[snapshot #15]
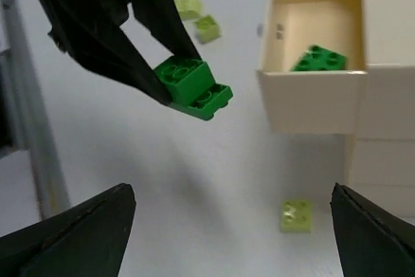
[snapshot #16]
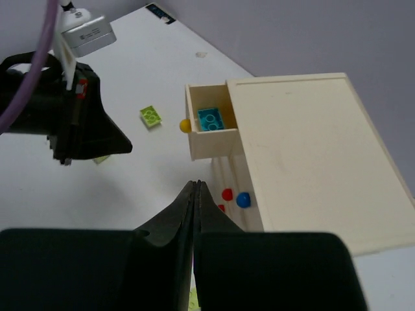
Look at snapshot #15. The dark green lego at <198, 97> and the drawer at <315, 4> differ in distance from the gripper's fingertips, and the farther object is the drawer.
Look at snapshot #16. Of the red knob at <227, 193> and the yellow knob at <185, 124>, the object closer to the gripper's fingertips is the yellow knob.
